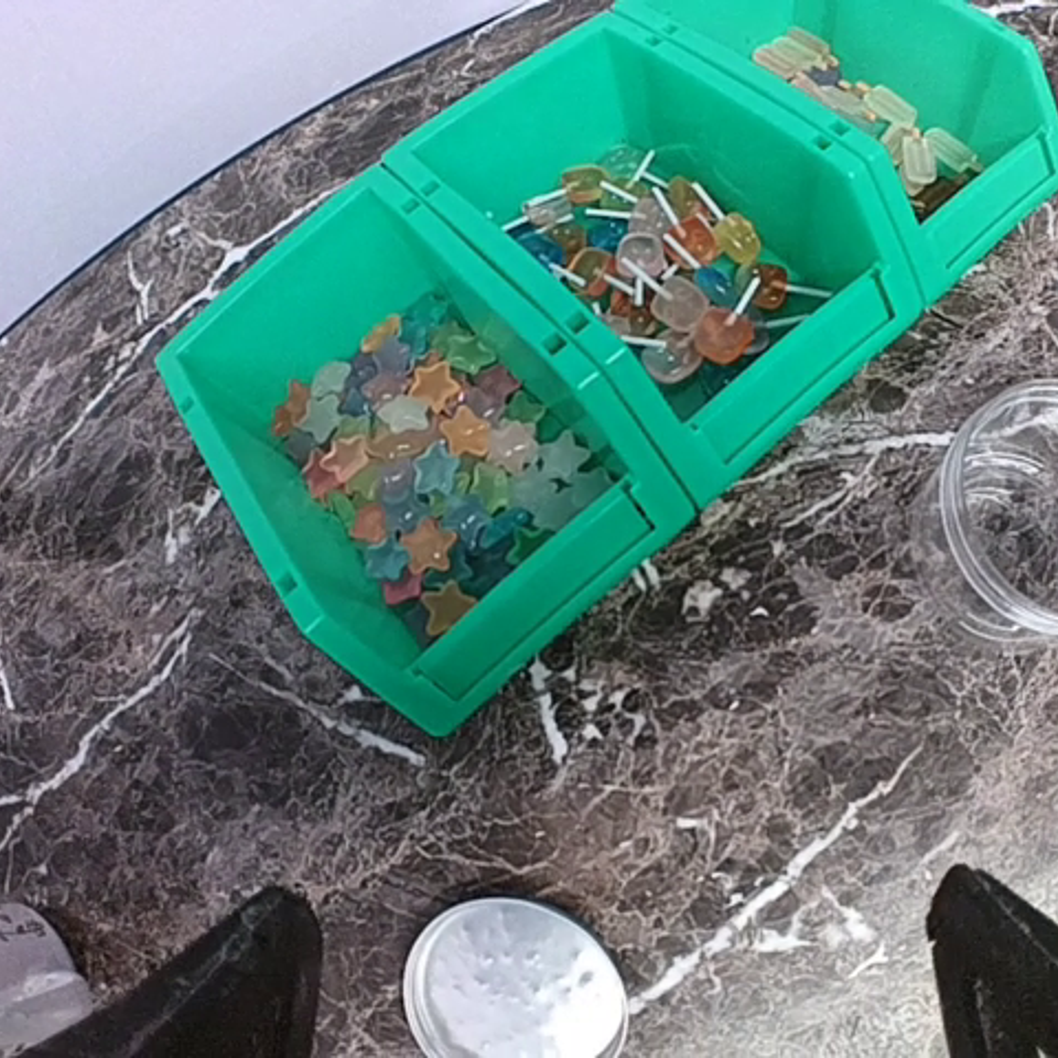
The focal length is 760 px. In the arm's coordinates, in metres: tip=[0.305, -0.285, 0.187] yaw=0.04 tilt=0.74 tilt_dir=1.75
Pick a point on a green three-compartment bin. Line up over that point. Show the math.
Green three-compartment bin: pixel (660, 76)
Spot straight below the gripper: (686, 831)
Error right in the image ≈ 0.007 m, after correcting for the viewing angle (in raw pixels, the point is left of the landing spot)
Error up in the image ≈ 0.286 m
Image right, in the arm's axes = (cos(yaw), sin(yaw)) = (cos(0.04), sin(0.04)) = (0.999, 0.040)
Image up, in the arm's axes = (-sin(yaw), cos(yaw)) = (-0.040, 0.999)
Move = error right × image right + error up × image up = 0.007 × (0.999, 0.040) + 0.286 × (-0.040, 0.999) = (-0.004, 0.286) m
Goal = tip + move = (0.305, -0.285) + (-0.004, 0.286) = (0.301, 0.001) m
Distance to move = √((-0.004)² + 0.286²) = 0.286 m
Lined up before the move (within 0.02 m)? 0.286 ≥ 0.02, so no
